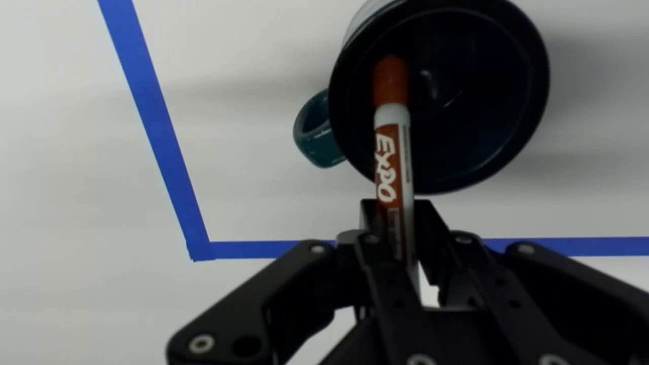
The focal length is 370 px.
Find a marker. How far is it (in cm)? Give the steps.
Position in the image: (395, 191)
Edge pixels: (375, 175), (412, 173)
Apparent size = sqrt((412 - 375)^2 + (175 - 173)^2) = 37 px
True size ≈ 1.6 cm
Depth = focal length * true size / apparent size = 370 * 1.6 / 37 = 16.0 cm
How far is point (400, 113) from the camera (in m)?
0.17
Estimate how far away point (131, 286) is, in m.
0.40
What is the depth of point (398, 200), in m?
0.16
